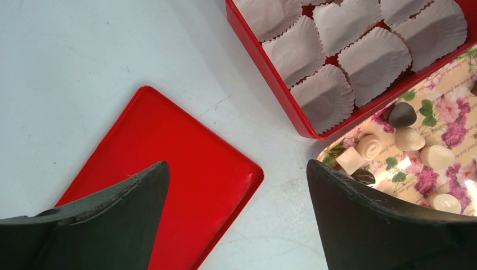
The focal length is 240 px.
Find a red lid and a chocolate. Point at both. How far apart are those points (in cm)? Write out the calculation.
Red lid: at (156, 134), depth ≈ 32.2 cm
Chocolate: at (403, 116), depth ≈ 29.8 cm
Offset in the image plane ≈ 31.5 cm
Depth offset = 32.2 - 29.8 = 2.4 cm
Distance = √(offset in the image plane² + depth offset²) = √(31.5² + 2.4²) = 31.6 cm
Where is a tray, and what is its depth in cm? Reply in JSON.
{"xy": [409, 181], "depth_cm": 31.9}
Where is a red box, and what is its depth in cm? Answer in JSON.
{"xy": [293, 112], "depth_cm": 28.0}
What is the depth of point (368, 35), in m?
0.30
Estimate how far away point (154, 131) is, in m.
0.32
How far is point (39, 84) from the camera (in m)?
0.32
